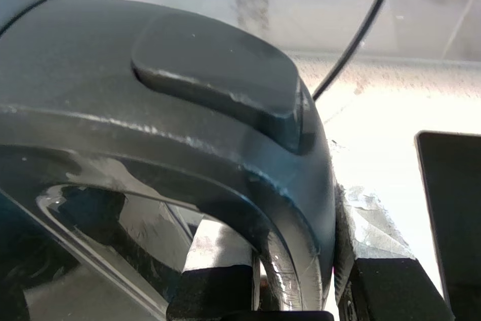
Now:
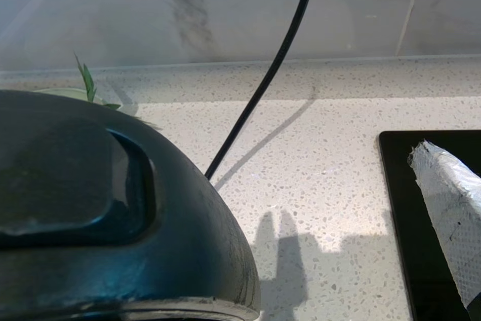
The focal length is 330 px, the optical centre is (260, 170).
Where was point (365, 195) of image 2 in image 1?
[400, 187]
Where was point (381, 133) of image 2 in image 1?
[420, 133]
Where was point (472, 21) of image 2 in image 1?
out of view
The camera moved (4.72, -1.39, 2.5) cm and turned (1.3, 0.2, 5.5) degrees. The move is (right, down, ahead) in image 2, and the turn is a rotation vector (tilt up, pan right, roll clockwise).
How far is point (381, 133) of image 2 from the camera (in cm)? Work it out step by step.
Match in image 1: (420, 133)
Lens distortion: small
Without the rotation = (420, 133) rotated by (-1.3, -0.2, -5.5) degrees = (414, 126)
Parallax in x = 414 − 381 = 33 px
Pixels from centre = 414 − 260 = 154 px
Depth = (focal length × move right − pixels from centre × move ahead) ÷ parallax = (330 × 4.72 − 154 × 2.5) ÷ 33 = (1557.6 − 385) ÷ 33 = 1172.6 ÷ 33 = 35.5 cm
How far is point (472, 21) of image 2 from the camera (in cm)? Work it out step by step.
Match in image 1: out of view, so can't triangulate
Depth ≈ 30.5 cm
